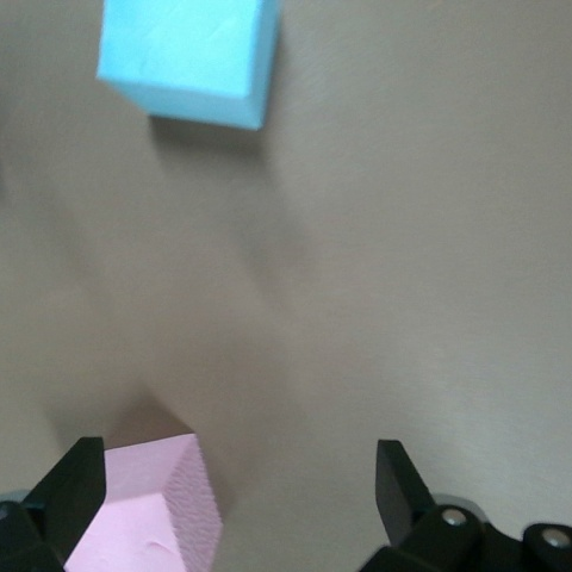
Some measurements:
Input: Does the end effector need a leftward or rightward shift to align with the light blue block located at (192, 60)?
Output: Left
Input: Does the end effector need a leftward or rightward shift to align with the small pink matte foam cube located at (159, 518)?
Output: Left
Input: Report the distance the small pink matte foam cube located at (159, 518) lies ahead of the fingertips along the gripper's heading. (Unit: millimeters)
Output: About 37 mm
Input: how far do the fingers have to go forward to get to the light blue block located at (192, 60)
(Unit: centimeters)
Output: About 2.5 cm
